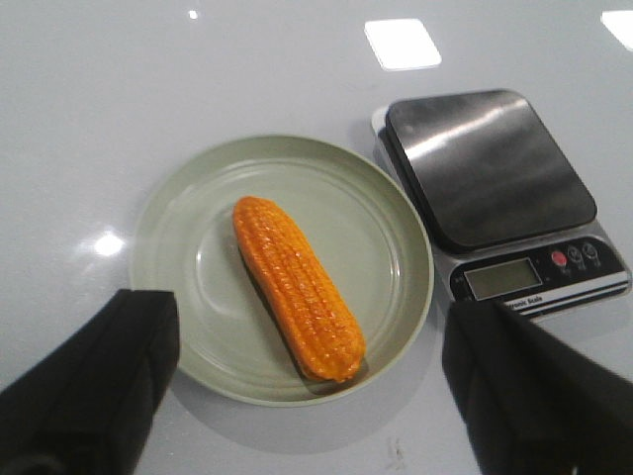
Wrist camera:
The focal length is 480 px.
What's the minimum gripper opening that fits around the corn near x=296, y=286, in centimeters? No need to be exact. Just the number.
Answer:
4
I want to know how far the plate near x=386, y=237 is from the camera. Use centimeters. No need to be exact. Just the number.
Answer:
36
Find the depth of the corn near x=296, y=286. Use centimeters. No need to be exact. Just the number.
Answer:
29
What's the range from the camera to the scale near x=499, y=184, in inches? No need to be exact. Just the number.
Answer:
15
